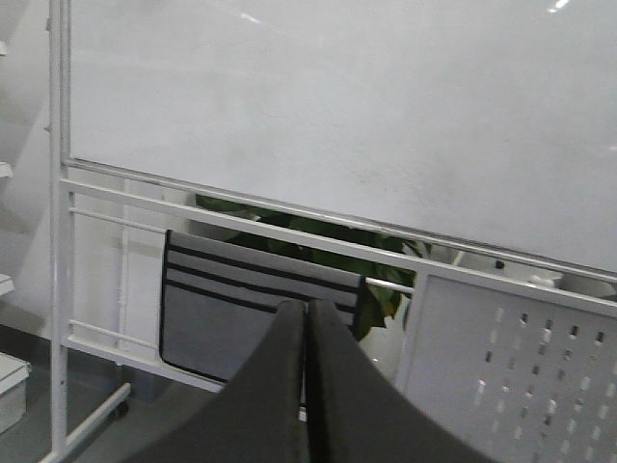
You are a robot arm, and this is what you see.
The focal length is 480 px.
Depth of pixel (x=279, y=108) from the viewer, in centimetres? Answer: I'd estimate 85.4 cm.
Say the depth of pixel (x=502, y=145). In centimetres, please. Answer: It's roughly 76.6 cm from the lens.
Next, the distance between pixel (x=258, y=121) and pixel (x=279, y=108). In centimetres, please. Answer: About 4.5 cm apart.
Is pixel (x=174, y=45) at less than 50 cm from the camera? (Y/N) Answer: N
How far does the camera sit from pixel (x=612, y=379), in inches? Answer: 31.8 in or so.
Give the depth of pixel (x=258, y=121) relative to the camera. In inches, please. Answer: I'd say 34.2 in.
